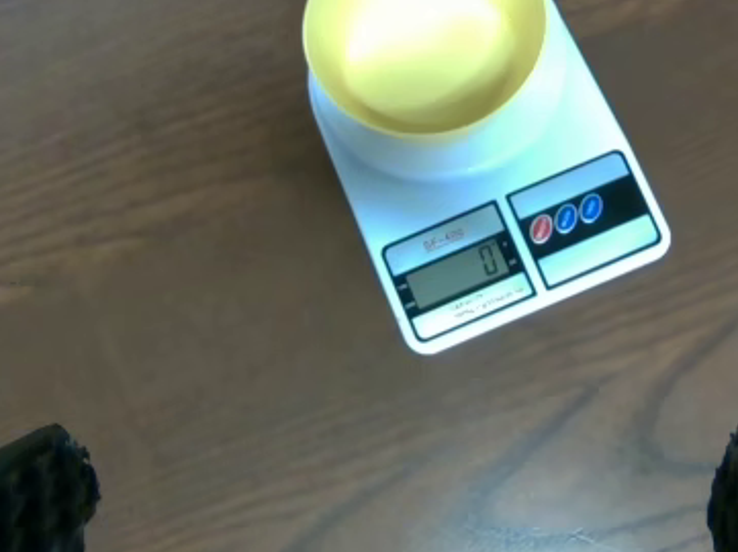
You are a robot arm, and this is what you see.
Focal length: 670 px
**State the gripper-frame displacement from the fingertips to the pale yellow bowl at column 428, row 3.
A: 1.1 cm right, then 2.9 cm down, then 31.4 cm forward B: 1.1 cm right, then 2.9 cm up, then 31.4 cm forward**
B

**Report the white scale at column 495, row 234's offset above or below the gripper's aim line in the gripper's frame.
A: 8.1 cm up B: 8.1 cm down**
B

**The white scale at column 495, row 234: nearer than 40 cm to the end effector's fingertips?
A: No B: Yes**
B

